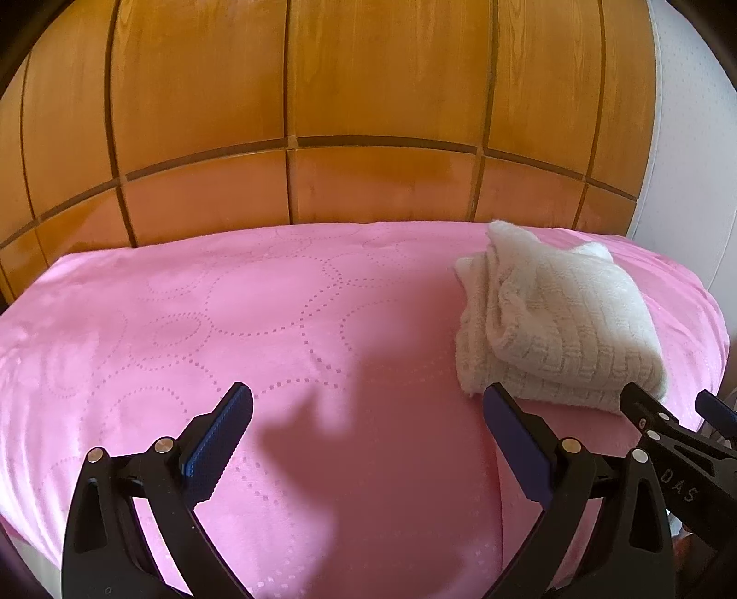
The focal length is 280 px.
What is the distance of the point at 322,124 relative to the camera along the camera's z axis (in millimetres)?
395

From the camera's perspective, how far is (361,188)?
1.592 feet

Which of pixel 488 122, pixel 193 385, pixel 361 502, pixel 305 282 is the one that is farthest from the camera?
pixel 488 122

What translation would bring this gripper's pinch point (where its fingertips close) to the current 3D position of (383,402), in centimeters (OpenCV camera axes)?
(1.1, 3.3, 6.0)

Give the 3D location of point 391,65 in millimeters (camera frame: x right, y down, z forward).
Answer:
(38, -390, 336)

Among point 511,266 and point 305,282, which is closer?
point 511,266

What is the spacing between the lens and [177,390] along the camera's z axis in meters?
0.181

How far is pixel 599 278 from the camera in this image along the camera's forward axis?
0.201 metres

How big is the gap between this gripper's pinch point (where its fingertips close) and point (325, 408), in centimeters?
7.1

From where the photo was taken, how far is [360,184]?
480 millimetres

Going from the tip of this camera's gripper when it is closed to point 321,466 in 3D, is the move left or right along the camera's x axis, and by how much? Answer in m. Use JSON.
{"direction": "left", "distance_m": 0.028}

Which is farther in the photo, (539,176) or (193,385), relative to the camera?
(539,176)

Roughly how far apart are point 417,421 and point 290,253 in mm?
284

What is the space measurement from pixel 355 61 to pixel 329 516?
0.538 meters

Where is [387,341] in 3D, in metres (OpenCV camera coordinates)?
(0.016, 0.030, 0.239)

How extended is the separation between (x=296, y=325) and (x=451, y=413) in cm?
15.0

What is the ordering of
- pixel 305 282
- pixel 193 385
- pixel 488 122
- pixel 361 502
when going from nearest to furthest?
pixel 361 502 → pixel 193 385 → pixel 305 282 → pixel 488 122

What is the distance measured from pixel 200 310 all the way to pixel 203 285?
0.181 ft

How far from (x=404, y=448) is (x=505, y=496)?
2.96 inches

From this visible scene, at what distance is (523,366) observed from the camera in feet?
0.529

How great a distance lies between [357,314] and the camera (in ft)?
0.869

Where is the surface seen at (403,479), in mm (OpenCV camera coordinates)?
(21, 104, 146)

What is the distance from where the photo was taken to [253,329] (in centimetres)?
24.4

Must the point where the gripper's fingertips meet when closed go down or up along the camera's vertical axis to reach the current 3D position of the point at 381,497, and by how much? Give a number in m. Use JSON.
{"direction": "down", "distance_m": 0.076}

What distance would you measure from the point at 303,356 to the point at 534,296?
0.187 metres

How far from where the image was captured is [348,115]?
39.1 cm

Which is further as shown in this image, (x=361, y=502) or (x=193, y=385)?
(x=193, y=385)
